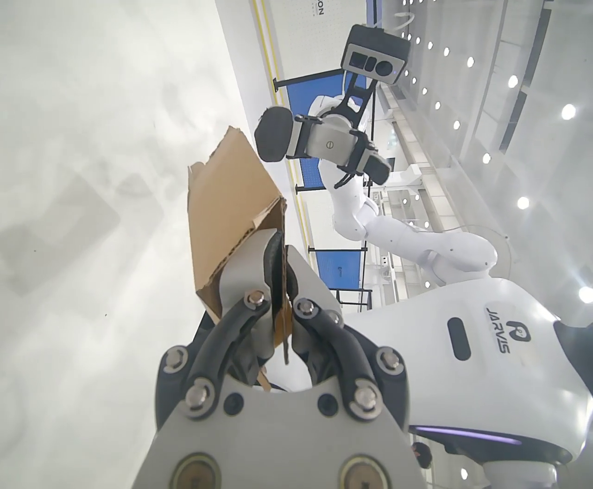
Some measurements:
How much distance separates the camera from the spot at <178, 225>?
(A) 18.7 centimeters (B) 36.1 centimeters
B

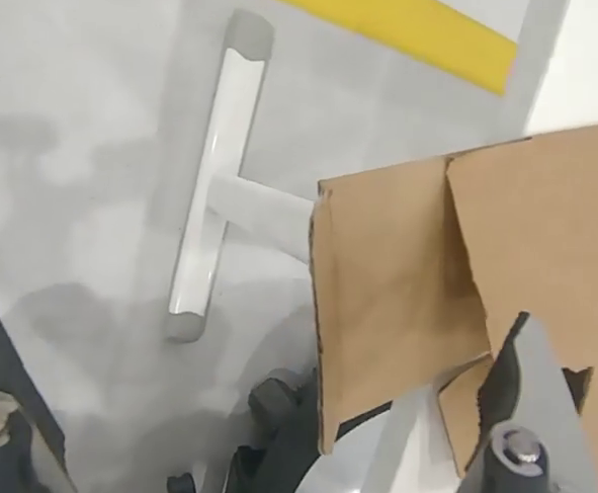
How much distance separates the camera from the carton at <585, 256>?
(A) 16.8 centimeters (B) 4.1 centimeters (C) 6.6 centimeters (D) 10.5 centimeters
A

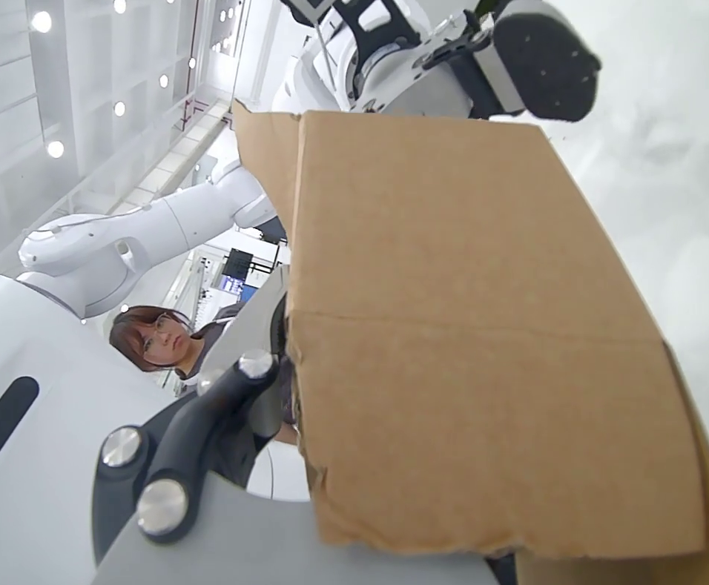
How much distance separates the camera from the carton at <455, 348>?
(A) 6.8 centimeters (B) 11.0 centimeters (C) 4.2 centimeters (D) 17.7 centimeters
A

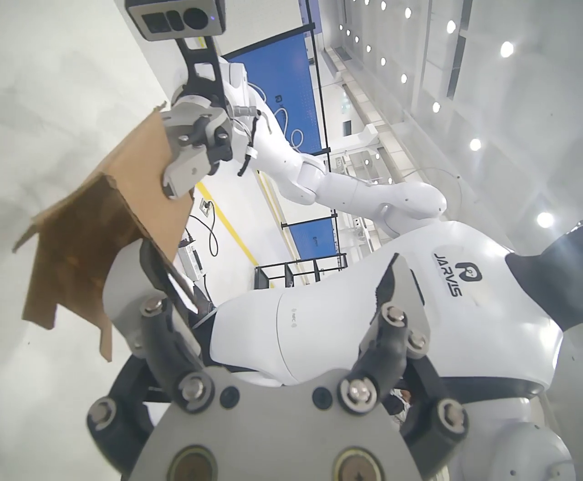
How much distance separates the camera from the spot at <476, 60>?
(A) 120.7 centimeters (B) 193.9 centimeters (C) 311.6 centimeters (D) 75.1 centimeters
C

